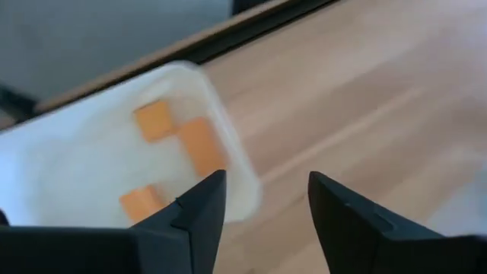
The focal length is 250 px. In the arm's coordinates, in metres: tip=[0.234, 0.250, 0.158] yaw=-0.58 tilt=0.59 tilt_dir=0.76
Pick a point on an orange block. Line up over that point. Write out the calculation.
Orange block: at (196, 135)
Where the gripper would land: (233, 190)
Offset right in the image ≈ -0.041 m
Offset up in the image ≈ 0.055 m
Image right, in the arm's axes = (cos(yaw), sin(yaw)) = (cos(-0.58), sin(-0.58)) = (0.836, -0.548)
Image up, in the arm's axes = (-sin(yaw), cos(yaw)) = (0.548, 0.836)
Move = offset right × image right + offset up × image up = -0.041 × (0.836, -0.548) + 0.055 × (0.548, 0.836) = (-0.004, 0.068) m
Goal = tip + move = (0.234, 0.250) + (-0.004, 0.068) = (0.230, 0.318) m
Length of the move = √((-0.004)² + 0.068²) = 0.068 m
Already lined up (within 0.02 m)? 0.068 ≥ 0.02, so no
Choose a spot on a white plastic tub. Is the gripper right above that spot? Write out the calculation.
White plastic tub: at (78, 158)
Where the gripper would land: (233, 190)
Offset right in the image ≈ -0.152 m
Offset up in the image ≈ 0.030 m
Image right, in the arm's axes = (cos(yaw), sin(yaw)) = (cos(-0.58), sin(-0.58)) = (0.836, -0.548)
Image up, in the arm's axes = (-sin(yaw), cos(yaw)) = (0.548, 0.836)
Move = offset right × image right + offset up × image up = -0.152 × (0.836, -0.548) + 0.030 × (0.548, 0.836) = (-0.111, 0.108) m
Goal = tip + move = (0.234, 0.250) + (-0.111, 0.108) = (0.123, 0.358) m
Length of the move = √((-0.111)² + 0.108²) = 0.155 m
Lined up (within 0.02 m)? 0.155 ≥ 0.02, so no
